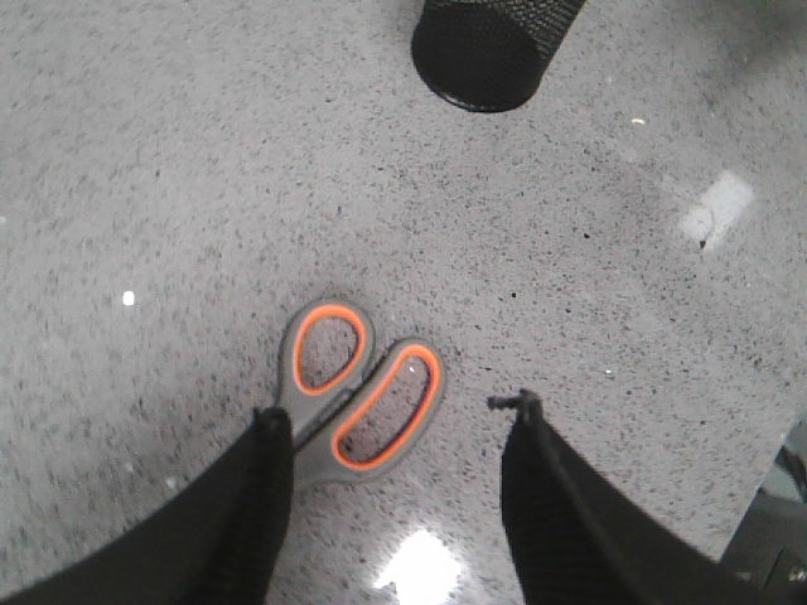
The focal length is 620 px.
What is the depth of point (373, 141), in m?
0.344
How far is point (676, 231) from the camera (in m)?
0.364
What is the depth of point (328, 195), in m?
0.326
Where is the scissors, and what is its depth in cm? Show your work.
Pixel: (323, 410)
Edge pixels: (350, 482), (368, 318)
Size in pixels = sqrt((368 - 350)**2 + (482 - 318)**2) = 165 px
True size ~ 7.3 cm
Depth = focal length * true size / size in pixels = 620 * 7.3 / 165 = 27.4 cm
